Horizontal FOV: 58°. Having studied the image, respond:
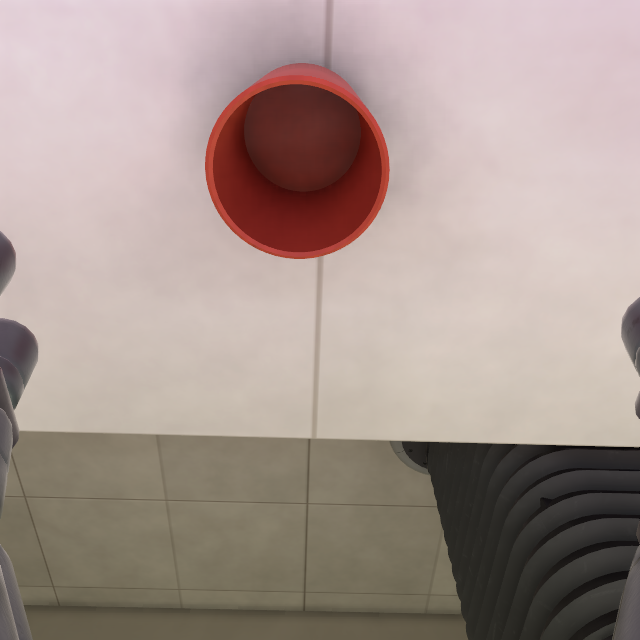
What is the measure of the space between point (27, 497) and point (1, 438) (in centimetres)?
177.3

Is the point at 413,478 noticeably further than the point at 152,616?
No

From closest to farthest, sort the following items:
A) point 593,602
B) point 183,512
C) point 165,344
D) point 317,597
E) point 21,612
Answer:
point 21,612 → point 165,344 → point 593,602 → point 183,512 → point 317,597

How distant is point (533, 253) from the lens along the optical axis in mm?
327

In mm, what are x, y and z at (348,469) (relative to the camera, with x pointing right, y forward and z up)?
(78, 1567, -409)

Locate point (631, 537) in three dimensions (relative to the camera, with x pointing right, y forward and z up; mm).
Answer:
(324, 595, -226)

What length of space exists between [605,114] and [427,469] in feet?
3.319

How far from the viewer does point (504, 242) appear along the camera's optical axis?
0.324 m

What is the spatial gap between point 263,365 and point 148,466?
132.5 centimetres

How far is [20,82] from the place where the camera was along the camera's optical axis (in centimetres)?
28.2

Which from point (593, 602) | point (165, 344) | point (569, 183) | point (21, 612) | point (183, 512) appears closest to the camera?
point (21, 612)

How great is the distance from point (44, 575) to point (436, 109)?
1.985 metres

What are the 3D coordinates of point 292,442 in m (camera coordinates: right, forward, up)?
(-0.073, 1.518, -0.325)

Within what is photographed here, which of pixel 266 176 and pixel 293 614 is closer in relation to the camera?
pixel 266 176

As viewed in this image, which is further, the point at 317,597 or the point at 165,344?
the point at 317,597

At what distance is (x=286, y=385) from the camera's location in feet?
1.227

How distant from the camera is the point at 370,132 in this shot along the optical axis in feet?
0.775

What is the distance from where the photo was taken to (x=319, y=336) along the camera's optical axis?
1.165 feet

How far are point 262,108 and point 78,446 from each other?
1.459m

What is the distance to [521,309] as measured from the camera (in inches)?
13.60

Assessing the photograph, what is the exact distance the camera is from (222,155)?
23.9 cm

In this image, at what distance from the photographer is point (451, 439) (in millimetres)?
397

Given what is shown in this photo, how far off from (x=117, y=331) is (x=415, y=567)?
1663mm
